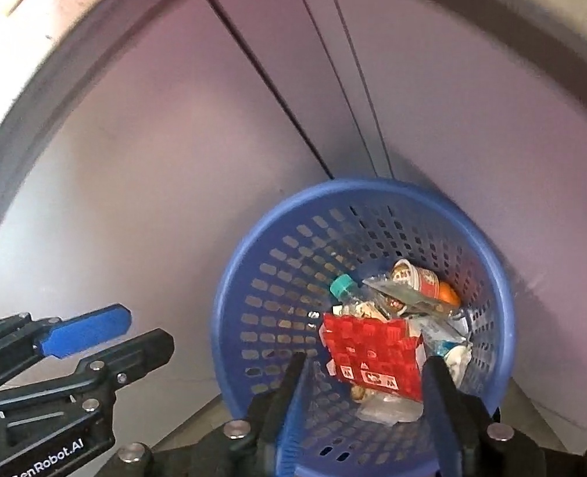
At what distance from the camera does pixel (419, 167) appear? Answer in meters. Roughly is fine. 0.25 meters.
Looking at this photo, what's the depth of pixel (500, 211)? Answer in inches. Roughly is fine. 7 inches.
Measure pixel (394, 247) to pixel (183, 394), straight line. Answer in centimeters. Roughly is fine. 51 centimeters.
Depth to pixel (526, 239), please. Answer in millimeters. 161 millimeters.
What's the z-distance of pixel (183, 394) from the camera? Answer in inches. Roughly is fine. 25 inches.
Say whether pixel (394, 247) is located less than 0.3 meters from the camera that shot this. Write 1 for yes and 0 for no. 0
